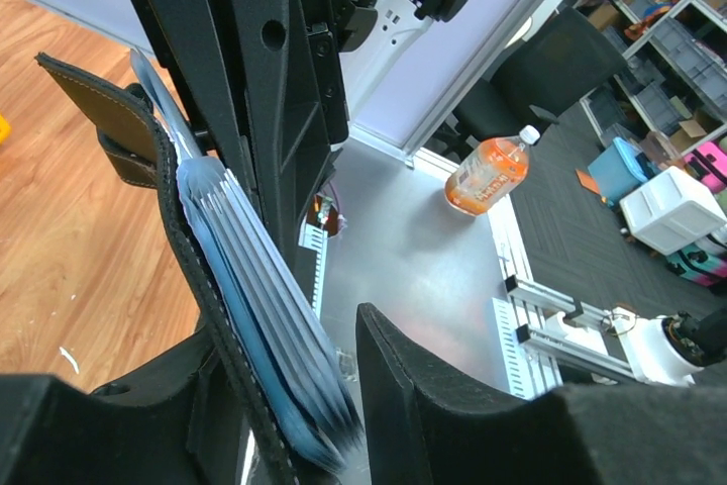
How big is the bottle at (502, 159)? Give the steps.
Actual size ≈ 20.4 cm
Edges: (455, 207), (534, 128)
Size in the image = √((534 - 455)² + (207 - 128)²) = 112 px
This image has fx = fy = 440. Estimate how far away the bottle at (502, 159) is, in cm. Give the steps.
Distance from the camera = focal length · actual size / size in the image = 440 · 20.4 / 112 = 80.1 cm
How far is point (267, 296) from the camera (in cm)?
9.4
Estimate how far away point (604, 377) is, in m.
0.79
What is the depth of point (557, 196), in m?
3.23
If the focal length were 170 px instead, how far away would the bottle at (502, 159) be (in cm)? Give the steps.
Distance from the camera = focal length · actual size / size in the image = 170 · 20.4 / 112 = 31.0 cm
